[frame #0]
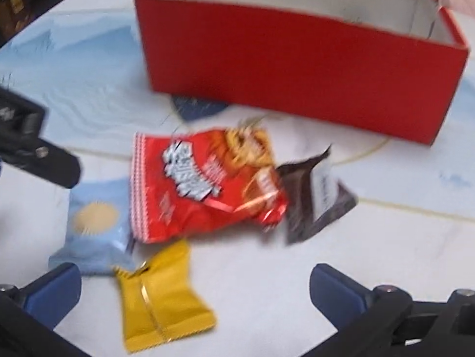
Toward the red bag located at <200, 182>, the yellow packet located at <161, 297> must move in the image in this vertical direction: up.
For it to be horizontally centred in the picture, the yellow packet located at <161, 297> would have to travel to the right.
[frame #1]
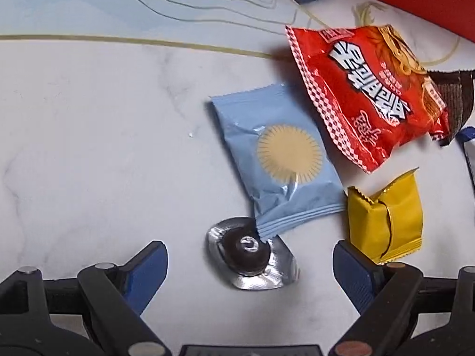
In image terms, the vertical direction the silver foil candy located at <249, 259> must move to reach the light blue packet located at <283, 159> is up.
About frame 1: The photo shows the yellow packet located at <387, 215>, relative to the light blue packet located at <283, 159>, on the right.
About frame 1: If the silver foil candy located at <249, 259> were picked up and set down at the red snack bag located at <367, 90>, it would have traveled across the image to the right.
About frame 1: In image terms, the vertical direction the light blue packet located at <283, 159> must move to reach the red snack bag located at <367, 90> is up.
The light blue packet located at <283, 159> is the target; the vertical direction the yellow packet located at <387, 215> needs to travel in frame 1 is up.
